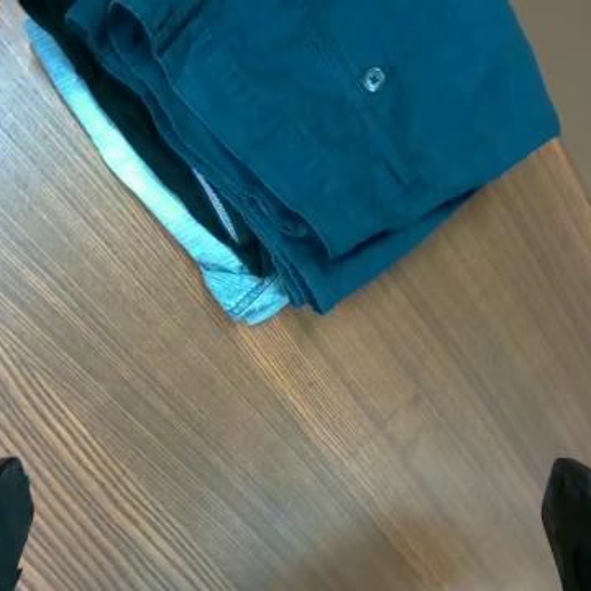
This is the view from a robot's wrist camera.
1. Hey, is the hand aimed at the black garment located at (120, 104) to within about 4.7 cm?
No.
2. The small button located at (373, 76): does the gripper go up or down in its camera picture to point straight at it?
Up.
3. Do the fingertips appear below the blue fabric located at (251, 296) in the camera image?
Yes.
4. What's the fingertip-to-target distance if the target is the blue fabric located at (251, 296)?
28.2 cm.
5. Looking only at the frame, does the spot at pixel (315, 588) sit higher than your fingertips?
No.
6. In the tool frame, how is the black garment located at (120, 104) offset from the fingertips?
11.0 cm to the left, 3.3 cm up and 28.9 cm forward.
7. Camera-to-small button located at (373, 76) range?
35.8 cm.
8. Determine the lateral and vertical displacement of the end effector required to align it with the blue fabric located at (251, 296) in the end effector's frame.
2.7 cm to the left and 9.2 cm down.
